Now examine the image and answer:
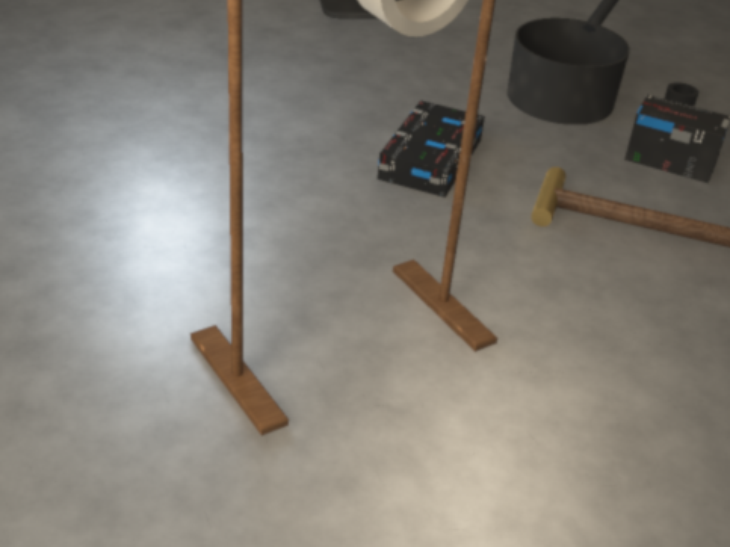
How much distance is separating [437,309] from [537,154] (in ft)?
1.327

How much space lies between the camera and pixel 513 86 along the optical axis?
155.9 centimetres

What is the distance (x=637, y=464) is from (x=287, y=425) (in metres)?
0.339

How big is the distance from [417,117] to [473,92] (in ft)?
1.433

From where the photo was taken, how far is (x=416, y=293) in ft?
3.854

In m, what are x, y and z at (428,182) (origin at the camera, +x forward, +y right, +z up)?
(1.342, 0.083, 0.119)

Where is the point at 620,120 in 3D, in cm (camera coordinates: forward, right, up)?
(155.3, 38.4, 23.0)

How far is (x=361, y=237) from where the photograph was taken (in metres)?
1.261

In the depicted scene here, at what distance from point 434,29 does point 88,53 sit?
84.5 centimetres

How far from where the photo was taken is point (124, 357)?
1.060 meters

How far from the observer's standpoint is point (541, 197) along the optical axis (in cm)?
131.9

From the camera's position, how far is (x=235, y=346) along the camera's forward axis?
100.8cm

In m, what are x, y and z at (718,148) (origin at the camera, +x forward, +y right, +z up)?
(1.390, 0.475, 0.168)

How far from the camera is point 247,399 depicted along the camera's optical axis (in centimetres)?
100.7

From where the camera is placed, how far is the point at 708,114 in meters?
1.425

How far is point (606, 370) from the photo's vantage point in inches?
43.22

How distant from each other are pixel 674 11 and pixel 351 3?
1.980 ft
